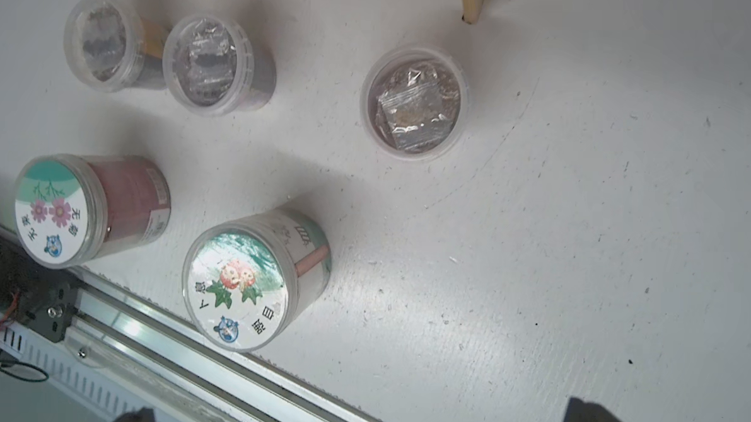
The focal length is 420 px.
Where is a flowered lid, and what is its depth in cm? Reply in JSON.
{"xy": [234, 278], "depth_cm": 28.0}
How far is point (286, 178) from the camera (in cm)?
35.6
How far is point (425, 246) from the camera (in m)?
0.326
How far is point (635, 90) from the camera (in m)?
0.279
